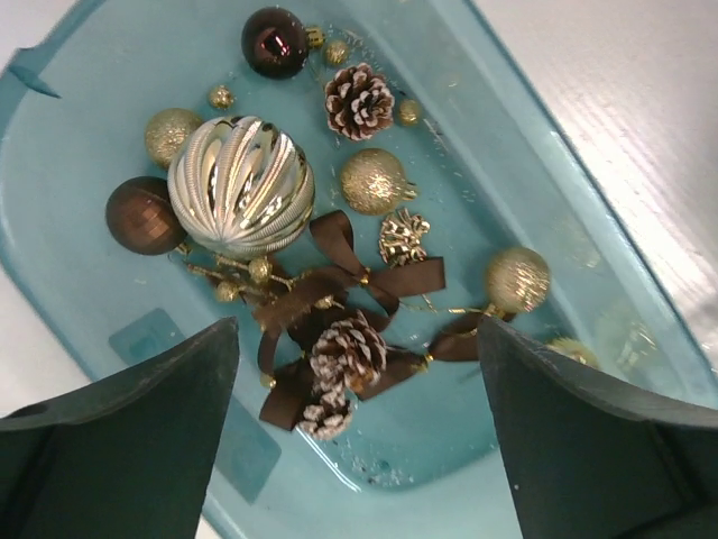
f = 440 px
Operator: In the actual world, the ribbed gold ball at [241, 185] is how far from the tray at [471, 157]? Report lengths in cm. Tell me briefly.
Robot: I get 13.5 centimeters.
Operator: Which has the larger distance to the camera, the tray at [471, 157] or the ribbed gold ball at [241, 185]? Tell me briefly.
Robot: The tray.
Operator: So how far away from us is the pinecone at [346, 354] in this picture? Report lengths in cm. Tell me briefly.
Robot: Depth: 25.3 centimeters.
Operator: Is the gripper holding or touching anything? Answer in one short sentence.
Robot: The gripper is open and doesn't appear to be holding anything.
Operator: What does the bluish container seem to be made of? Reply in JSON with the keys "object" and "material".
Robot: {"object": "bluish container", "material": "plastic"}
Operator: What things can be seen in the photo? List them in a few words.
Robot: Bin, bauble ornaments, pinecones, brown ribbon bows, small gold beads, gripper fingers
